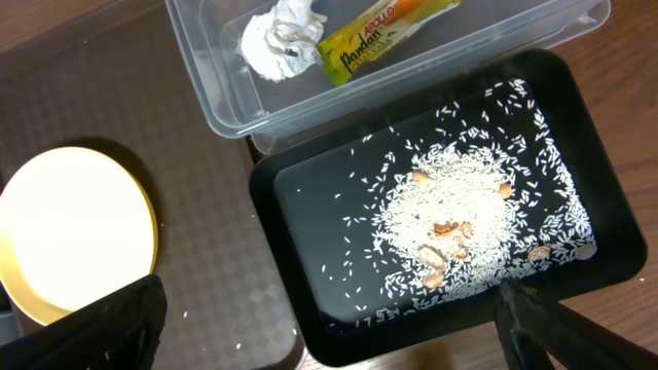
Horizontal move in the image needed to bring the plate seen at (72,231) to the tub seen at (216,93): right.
The position of the black tray seen at (298,266), relative to the tub seen at (216,93) in the camera's left/right, up/down and forward/back directions, is 53mm right, 143mm down and 76mm forward.
depth from camera, the tub seen at (216,93) vs the plate seen at (72,231): closer
